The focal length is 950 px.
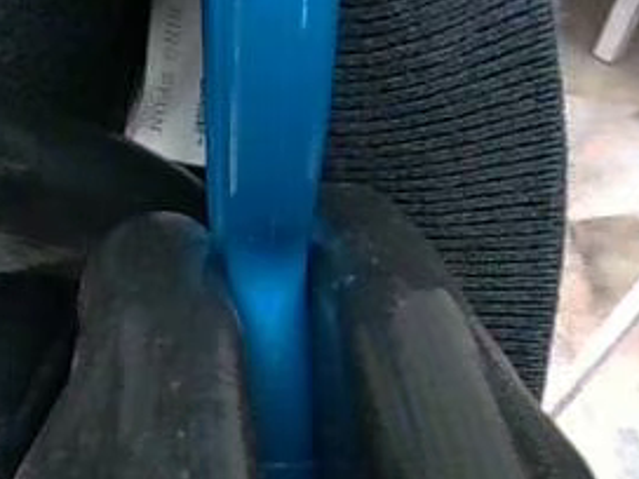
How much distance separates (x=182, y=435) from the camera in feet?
0.199

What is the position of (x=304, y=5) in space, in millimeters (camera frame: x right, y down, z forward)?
(-1, -17, 72)

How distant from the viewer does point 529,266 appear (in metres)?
0.120

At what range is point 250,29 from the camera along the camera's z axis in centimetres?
7.2

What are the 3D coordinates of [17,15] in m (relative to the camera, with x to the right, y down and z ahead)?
(-0.039, -0.029, 0.121)

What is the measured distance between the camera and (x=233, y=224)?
78 mm

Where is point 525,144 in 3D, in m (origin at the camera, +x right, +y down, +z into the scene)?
(0.023, -0.011, 0.116)

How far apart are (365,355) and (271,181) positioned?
0.054ft

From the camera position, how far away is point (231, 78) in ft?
0.240

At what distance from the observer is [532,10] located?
0.369ft

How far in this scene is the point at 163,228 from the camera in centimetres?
8.4

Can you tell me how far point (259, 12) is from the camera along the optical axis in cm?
7.1

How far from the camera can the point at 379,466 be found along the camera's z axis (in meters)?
0.063
